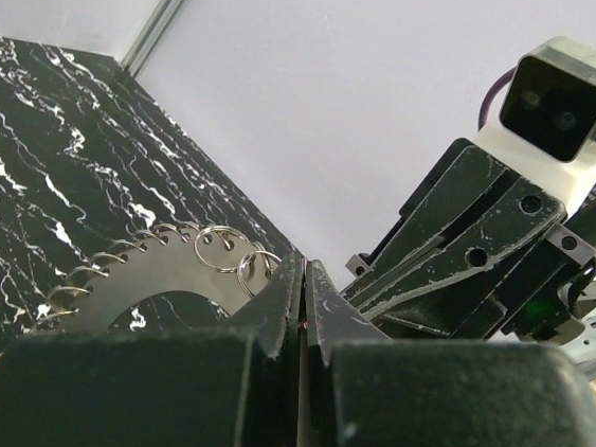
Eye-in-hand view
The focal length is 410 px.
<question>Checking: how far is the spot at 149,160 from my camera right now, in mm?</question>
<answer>658</answer>
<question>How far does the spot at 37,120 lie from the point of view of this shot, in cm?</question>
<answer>54.5</answer>
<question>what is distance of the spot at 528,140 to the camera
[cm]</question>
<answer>19.3</answer>
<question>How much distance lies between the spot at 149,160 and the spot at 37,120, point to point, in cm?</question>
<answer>16.0</answer>
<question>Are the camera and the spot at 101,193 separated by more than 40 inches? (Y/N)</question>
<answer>N</answer>
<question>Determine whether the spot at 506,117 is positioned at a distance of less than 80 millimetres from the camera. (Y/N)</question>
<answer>N</answer>
